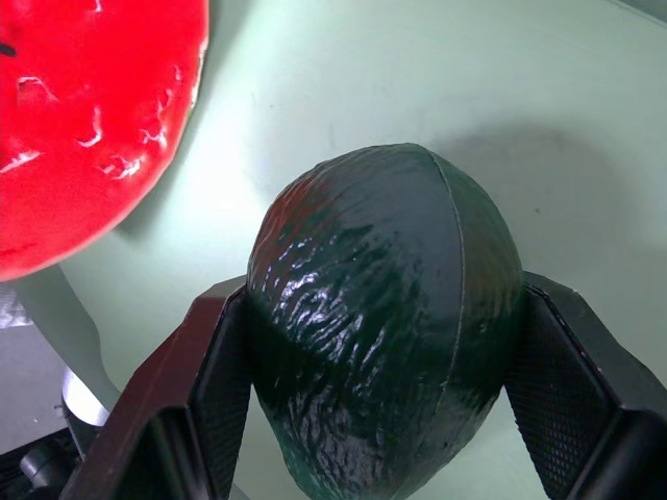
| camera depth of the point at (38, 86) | 11 cm |
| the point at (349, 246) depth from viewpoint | 7 cm |
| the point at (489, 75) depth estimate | 10 cm |
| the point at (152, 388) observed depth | 6 cm |
